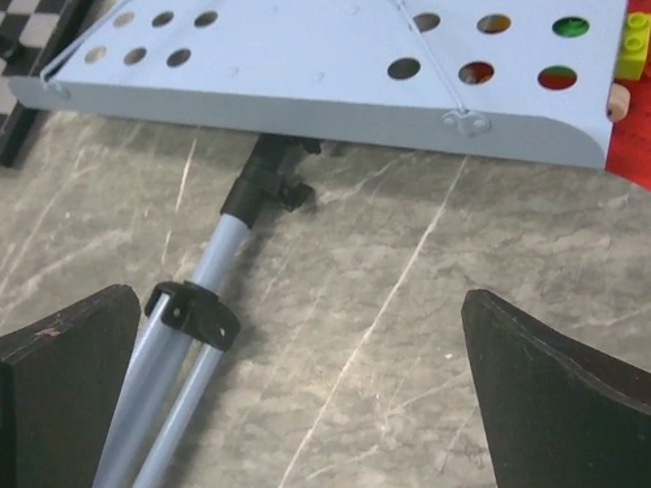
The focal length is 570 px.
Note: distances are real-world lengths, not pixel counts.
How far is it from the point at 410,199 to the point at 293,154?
0.314ft

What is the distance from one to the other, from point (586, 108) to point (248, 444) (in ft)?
0.887

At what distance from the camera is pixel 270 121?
324 mm

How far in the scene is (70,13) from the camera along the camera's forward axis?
51.2cm

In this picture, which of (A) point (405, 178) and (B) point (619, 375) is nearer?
(B) point (619, 375)

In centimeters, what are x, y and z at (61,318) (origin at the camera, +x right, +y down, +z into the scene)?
(-5.5, 1.5, 11.6)

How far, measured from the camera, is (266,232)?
398 millimetres

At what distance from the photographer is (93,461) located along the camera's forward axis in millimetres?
124

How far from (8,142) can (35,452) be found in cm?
45.8

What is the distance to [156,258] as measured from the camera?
41.6cm

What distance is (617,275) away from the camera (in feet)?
1.061

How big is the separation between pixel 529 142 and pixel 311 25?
0.625 feet

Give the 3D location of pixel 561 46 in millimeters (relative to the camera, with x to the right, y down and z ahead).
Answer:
(131, -110, 311)

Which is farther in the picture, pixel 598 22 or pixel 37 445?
pixel 598 22

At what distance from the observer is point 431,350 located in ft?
1.110

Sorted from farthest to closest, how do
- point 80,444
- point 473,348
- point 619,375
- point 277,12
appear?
point 277,12
point 473,348
point 80,444
point 619,375

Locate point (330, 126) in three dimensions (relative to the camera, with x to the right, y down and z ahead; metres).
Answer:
(0.002, -0.064, 0.306)

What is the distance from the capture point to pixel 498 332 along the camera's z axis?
12.1 centimetres

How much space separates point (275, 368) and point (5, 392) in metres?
0.279

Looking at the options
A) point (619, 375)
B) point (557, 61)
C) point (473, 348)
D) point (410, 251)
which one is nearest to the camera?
point (619, 375)

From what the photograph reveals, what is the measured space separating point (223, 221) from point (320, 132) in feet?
0.330

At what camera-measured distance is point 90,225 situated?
445 mm

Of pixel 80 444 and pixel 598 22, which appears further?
pixel 598 22
